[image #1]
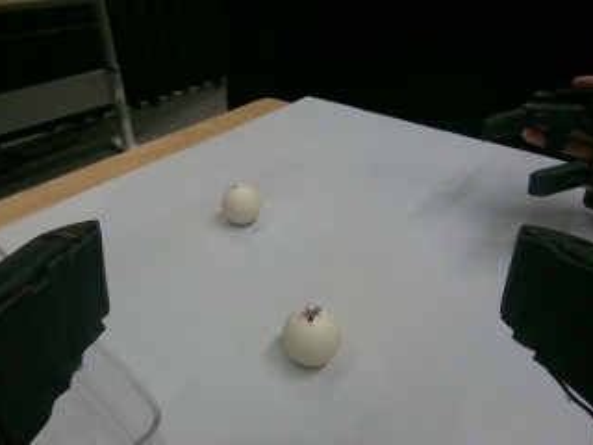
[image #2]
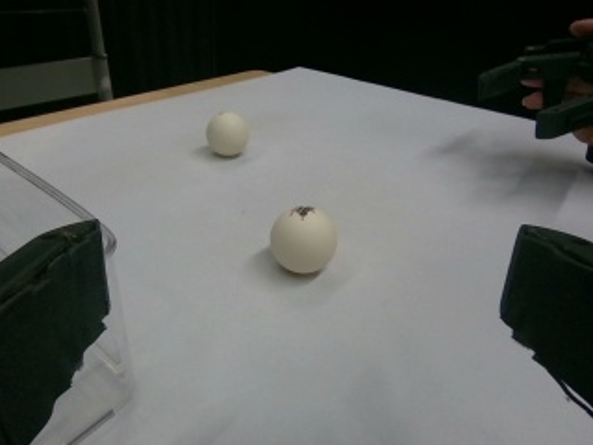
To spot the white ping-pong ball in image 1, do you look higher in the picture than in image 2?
no
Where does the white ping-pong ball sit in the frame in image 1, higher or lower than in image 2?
lower
